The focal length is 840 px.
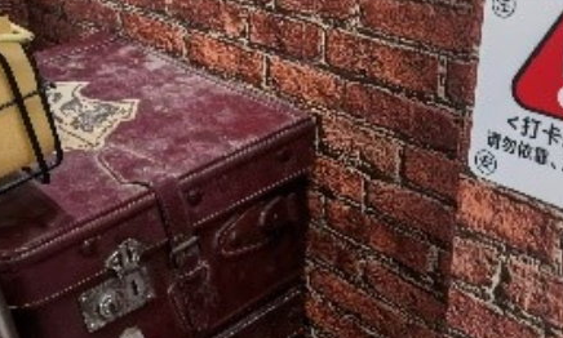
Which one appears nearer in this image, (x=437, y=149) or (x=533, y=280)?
(x=533, y=280)

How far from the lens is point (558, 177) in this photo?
42.6 inches

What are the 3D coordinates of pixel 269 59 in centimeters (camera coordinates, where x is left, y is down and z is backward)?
(3, -24, -185)

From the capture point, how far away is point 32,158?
142 centimetres

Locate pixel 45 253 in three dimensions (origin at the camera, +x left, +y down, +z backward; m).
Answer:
(0.38, 0.14, -1.36)

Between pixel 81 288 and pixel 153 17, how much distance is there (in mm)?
931

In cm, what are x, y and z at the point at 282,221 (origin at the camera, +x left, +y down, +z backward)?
(0, 11, -179)

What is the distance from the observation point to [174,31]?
6.83 ft

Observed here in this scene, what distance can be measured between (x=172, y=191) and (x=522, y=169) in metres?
0.65

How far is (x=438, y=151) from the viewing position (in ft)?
5.10

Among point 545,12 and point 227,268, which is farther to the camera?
point 227,268

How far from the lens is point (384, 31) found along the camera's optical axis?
62.1 inches

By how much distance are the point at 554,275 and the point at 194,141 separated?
0.78 meters

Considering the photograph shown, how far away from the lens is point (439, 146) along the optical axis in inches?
61.0

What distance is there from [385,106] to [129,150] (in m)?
0.50

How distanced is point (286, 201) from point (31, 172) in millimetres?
547

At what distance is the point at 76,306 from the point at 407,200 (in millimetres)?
662

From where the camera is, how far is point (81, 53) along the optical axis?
2118mm

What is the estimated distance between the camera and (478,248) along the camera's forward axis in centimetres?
122

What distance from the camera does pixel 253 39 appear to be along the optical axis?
6.14 ft

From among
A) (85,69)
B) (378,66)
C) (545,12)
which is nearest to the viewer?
(545,12)

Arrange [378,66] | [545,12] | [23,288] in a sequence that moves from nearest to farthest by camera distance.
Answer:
[545,12] < [23,288] < [378,66]

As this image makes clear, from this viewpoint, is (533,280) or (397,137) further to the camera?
(397,137)
